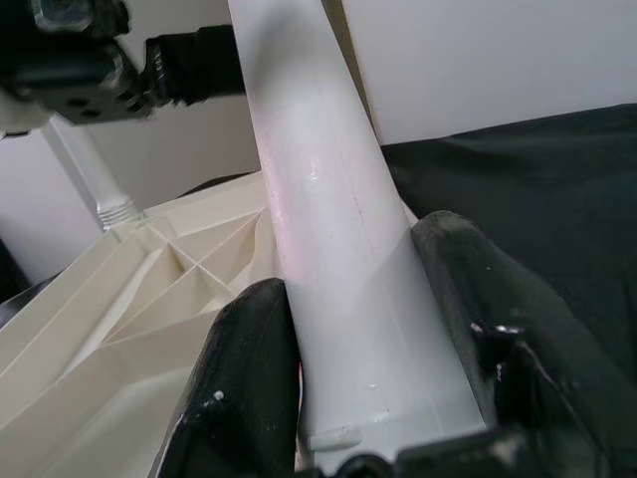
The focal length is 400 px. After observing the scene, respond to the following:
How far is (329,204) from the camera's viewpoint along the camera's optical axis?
0.299ft

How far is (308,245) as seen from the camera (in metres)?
0.089

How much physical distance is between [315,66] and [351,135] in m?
0.023

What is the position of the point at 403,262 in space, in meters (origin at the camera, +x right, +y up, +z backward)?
(0.018, -0.006, -0.086)

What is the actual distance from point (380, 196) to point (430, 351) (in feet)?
0.118

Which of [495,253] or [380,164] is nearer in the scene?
[495,253]

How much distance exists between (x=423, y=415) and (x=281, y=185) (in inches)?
2.34

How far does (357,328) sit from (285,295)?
0.065 feet

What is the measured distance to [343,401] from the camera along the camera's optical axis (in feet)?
0.241

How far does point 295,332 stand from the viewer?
8.6 cm

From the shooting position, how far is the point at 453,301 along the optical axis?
66mm

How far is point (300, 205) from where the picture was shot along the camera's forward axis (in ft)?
0.309

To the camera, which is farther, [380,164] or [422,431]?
[380,164]

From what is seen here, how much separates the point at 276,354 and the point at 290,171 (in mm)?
44

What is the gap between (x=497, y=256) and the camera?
6.9 centimetres

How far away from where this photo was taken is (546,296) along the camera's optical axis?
61mm

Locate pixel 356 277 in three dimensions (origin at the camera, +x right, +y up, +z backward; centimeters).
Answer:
(0.7, -0.9, -8.2)

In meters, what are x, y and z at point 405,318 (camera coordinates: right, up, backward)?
(0.017, -0.017, -0.079)

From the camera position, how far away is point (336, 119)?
3.94 inches
